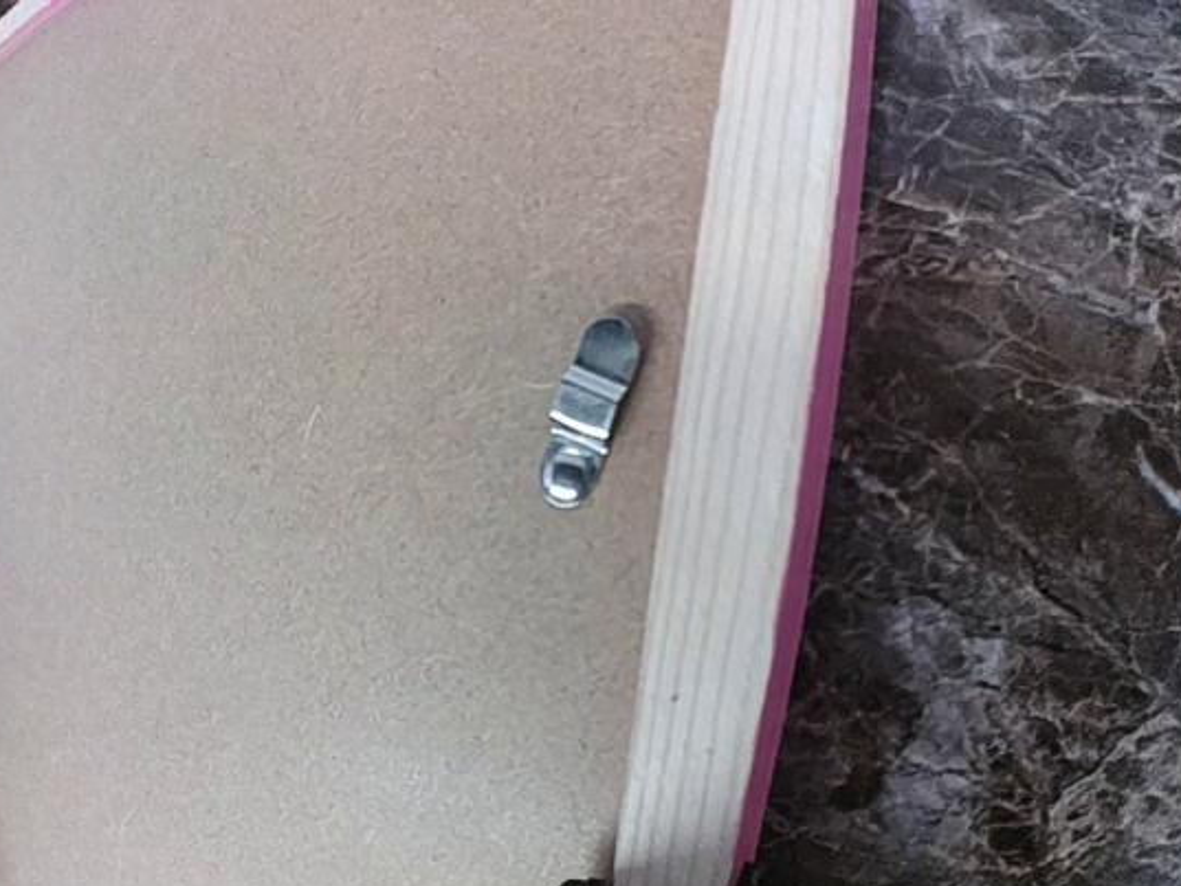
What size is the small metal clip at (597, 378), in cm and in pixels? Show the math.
Actual size ≈ 2.6 cm
Edge pixels: (553, 503), (622, 309)
Apparent size = √((622 - 553)² + (503 - 309)²) = 206 px
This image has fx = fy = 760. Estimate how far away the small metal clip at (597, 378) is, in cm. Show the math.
Depth = focal length · actual size / apparent size = 760 · 2.6 / 206 = 9.6 cm
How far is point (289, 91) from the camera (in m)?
0.104
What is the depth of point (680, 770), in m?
0.083
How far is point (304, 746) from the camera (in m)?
0.113
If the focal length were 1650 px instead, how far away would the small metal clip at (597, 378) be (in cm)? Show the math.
Depth = focal length · actual size / apparent size = 1650 · 2.6 / 206 = 20.8 cm
